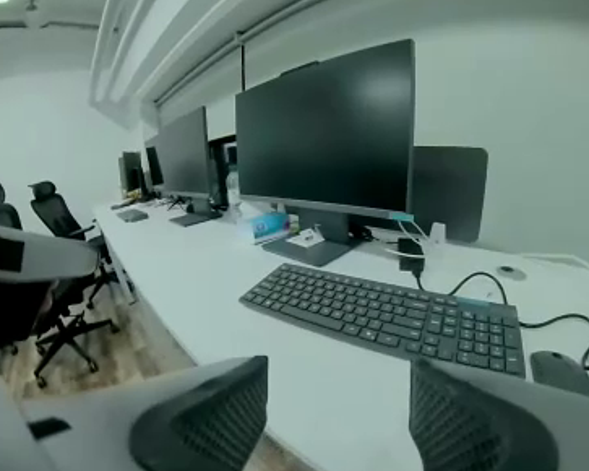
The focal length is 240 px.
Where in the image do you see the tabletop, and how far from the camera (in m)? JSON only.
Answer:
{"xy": [307, 382], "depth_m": 0.246}

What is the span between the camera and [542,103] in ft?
1.461

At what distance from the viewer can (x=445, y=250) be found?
1.709 feet

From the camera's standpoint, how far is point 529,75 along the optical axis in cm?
44.7

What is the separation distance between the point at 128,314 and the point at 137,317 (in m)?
0.128

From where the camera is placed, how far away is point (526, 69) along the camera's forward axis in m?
0.447

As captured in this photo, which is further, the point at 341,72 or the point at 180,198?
the point at 180,198

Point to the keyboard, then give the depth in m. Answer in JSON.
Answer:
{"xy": [390, 311], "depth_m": 0.312}

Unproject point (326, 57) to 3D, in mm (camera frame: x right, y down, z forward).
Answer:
(114, -776, 935)

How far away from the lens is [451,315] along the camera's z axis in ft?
0.902

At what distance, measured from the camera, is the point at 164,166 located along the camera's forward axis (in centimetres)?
118.7

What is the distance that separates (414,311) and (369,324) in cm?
6.8

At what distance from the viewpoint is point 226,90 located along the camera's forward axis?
4.990ft

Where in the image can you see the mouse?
(565, 372)

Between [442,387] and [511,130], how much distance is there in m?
0.859

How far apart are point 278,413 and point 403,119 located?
449 millimetres

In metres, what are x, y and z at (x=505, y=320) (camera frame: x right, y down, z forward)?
(0.273, 0.113, 0.238)

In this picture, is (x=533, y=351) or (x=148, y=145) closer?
(x=533, y=351)

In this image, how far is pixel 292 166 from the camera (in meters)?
0.574

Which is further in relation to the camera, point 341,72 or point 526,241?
point 526,241
